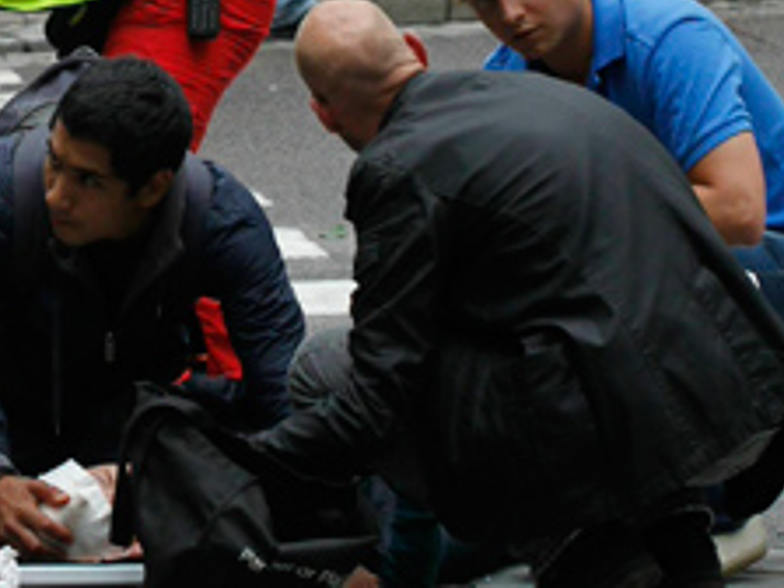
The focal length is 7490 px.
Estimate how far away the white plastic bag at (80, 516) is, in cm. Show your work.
Endpoints: (65, 462), (99, 559)
True span ≈ 15.1 cm
Span in the image = √((99 − 65)² + (559 − 462)²) = 103 px
Depth = focal length × true span ÷ span in the image = 7490 × 15.1 ÷ 103 = 1098.0 cm
